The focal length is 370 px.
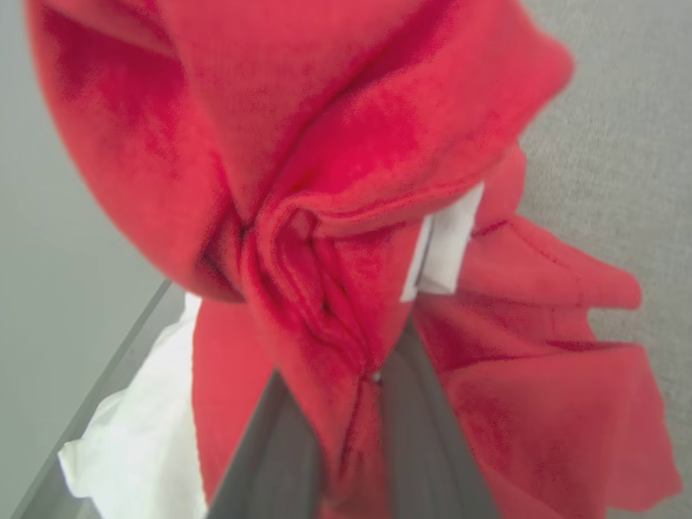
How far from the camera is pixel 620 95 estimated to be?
18.7cm

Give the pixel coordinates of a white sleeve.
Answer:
(131, 441)

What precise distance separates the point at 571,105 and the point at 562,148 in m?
0.031

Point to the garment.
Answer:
[340, 141]

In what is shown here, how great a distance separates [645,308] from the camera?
0.481 ft

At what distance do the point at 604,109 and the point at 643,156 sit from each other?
0.114ft

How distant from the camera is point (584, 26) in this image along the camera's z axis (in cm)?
21.4

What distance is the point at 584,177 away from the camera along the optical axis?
0.572 feet

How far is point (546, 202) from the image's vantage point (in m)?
0.175

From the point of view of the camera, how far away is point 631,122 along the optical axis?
179 millimetres

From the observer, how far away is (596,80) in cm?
19.4

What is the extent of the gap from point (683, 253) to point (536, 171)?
2.94 inches

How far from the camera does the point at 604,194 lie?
0.169 metres

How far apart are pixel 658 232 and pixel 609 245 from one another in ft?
0.076

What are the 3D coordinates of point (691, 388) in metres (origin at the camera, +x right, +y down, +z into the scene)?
(0.136, 0.052, 0.132)

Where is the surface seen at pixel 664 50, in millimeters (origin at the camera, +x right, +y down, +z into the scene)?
(187, -124, 193)
